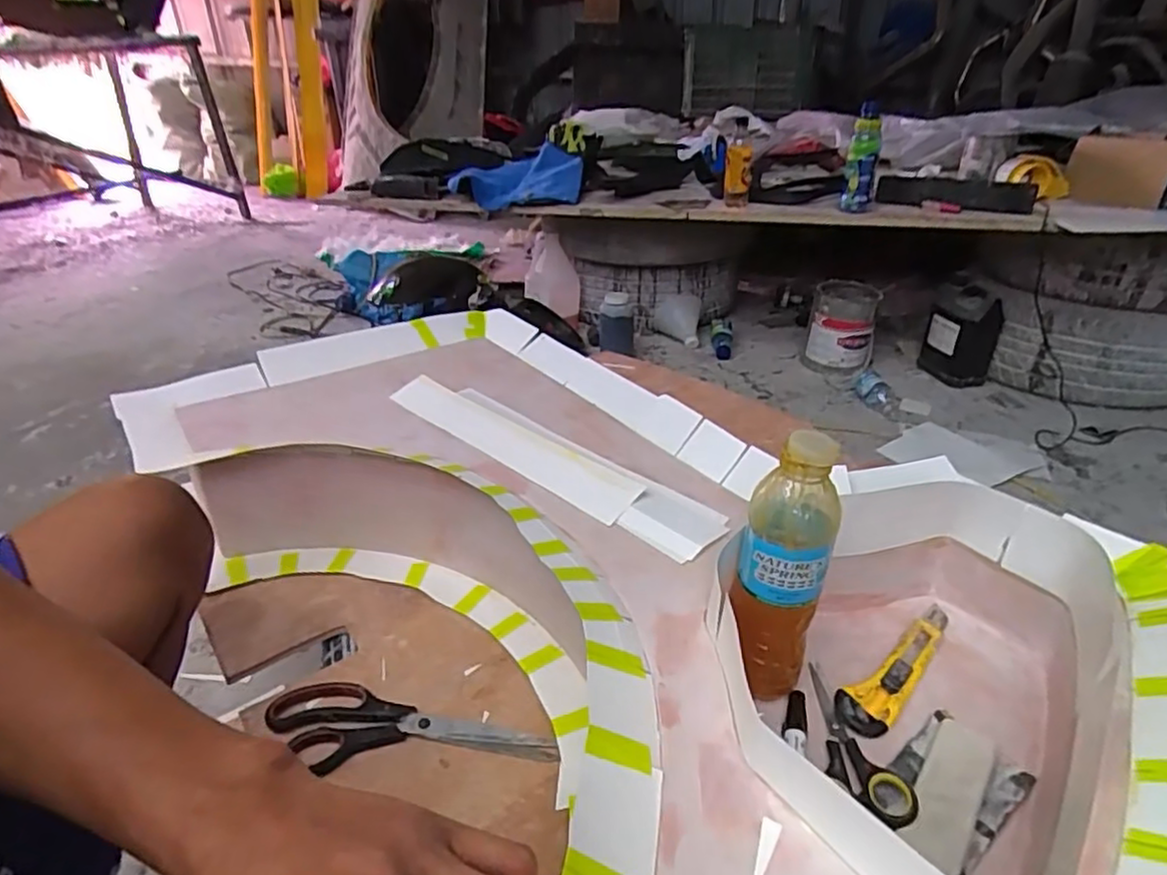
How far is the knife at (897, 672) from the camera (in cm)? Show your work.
Edges: (835, 717), (947, 618)
Real size across the line of sight: about 12.0 cm
Apparent size = sqrt((947 - 835)^2 + (717 - 618)^2) = 149 px
Focal length: about 650 px
Depth = focal length * real size / apparent size = 650 * 12.0 / 149 = 52.3 cm
